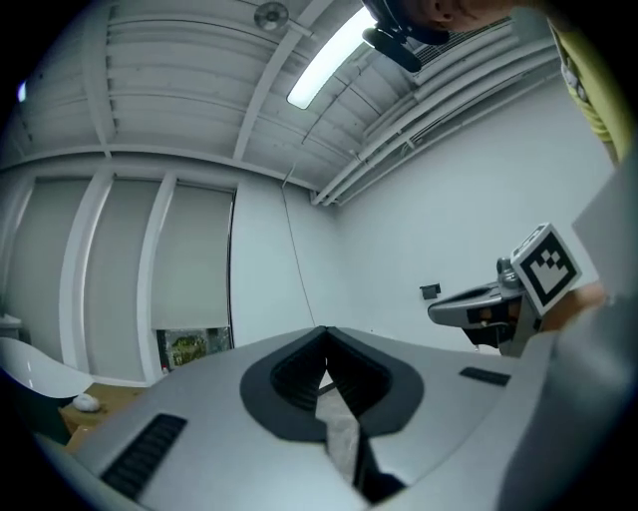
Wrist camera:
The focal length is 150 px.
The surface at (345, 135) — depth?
Roughly 1.52 meters from the viewpoint.
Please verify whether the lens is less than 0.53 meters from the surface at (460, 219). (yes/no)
no
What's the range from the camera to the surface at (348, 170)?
Approximately 1.62 meters.
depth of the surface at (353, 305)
2.05 meters, roughly.
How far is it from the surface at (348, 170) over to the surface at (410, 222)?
Just about 0.92 meters.
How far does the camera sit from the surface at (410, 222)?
1.50 meters from the camera.
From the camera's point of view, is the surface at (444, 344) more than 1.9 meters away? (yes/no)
no
